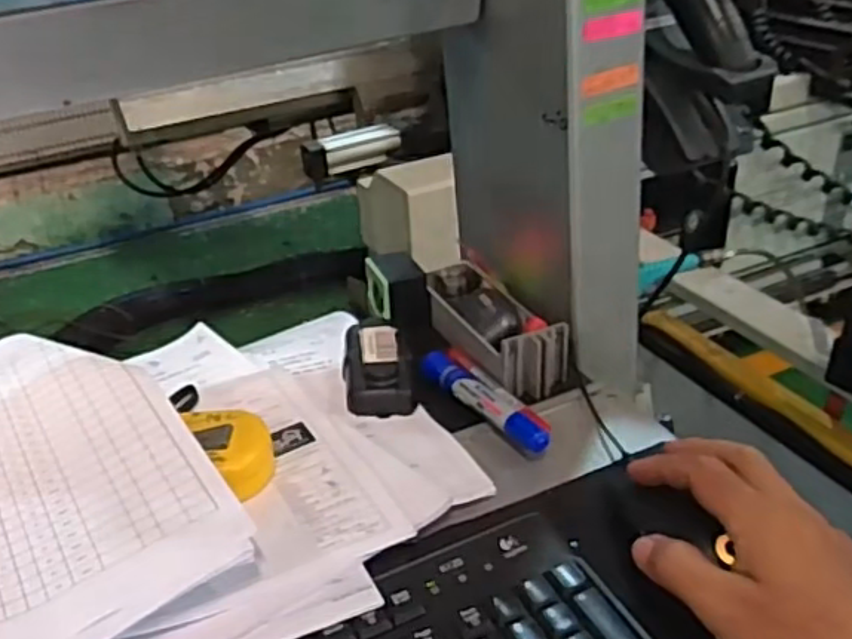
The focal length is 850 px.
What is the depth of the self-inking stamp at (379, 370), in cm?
62.1
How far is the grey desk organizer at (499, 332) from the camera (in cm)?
64.1
